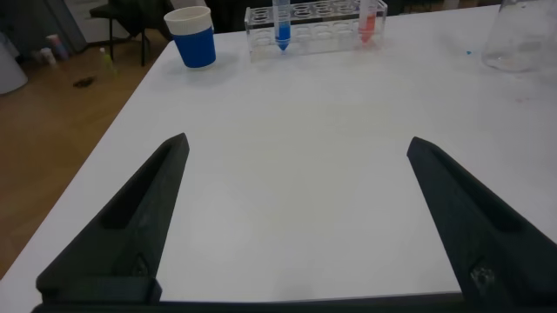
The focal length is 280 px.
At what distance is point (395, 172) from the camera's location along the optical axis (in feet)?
0.95

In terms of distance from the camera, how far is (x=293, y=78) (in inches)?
17.84

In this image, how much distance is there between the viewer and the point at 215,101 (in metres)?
0.42

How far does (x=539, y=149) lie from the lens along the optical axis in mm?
294

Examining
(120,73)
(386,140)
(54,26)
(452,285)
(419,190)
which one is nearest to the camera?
(452,285)

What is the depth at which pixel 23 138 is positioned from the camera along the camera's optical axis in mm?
1695

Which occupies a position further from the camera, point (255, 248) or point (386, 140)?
point (386, 140)

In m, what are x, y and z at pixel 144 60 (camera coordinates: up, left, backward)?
(0.812, 1.101, -2.390)

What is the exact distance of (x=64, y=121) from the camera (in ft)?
5.89

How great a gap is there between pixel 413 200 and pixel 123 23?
283.5cm

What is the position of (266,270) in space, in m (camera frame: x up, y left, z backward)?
(-0.094, 0.006, -0.228)

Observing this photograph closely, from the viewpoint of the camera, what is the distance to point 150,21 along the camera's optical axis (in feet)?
7.45

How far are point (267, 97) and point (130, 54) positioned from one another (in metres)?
2.60

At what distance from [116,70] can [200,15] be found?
209.6 centimetres

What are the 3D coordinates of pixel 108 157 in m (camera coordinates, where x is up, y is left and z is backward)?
(-0.003, 0.208, -0.351)

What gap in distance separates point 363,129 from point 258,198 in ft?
0.52

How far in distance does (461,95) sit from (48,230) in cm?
51.4

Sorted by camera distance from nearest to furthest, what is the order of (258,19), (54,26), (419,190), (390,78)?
(419,190)
(390,78)
(258,19)
(54,26)

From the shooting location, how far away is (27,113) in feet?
6.29

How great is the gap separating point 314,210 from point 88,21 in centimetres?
326.1

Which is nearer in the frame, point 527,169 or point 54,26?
point 527,169

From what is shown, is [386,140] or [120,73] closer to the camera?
[386,140]

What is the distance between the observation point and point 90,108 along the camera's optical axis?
1888mm
